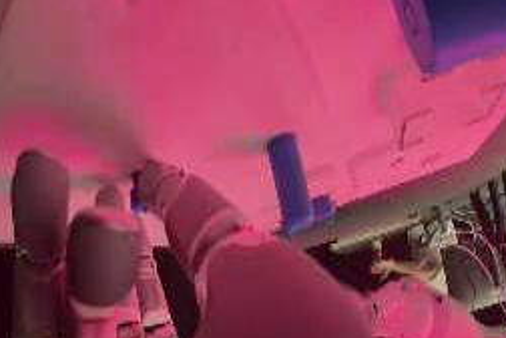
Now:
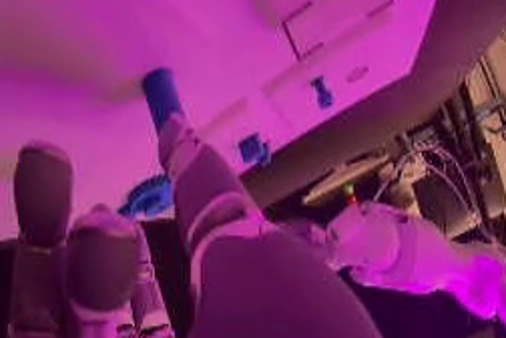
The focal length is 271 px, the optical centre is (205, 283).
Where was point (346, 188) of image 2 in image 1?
[374, 242]
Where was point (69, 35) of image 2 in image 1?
[221, 74]
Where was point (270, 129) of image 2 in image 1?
[339, 190]
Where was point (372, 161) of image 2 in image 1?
[404, 221]
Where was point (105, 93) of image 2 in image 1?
[224, 136]
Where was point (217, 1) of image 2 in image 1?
[354, 83]
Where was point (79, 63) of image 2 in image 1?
[216, 103]
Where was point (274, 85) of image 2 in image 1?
[361, 158]
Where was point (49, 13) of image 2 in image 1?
[214, 46]
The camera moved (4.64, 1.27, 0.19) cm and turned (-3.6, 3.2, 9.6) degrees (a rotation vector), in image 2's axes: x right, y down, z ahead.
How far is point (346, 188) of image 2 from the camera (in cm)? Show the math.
Same point in image 1: (374, 242)
Lens distortion: too large to triangulate
Depth ~ 165.1 cm
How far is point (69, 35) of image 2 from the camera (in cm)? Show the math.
Same point in image 1: (221, 74)
Lens distortion: too large to triangulate
Depth ~ 8.6 cm
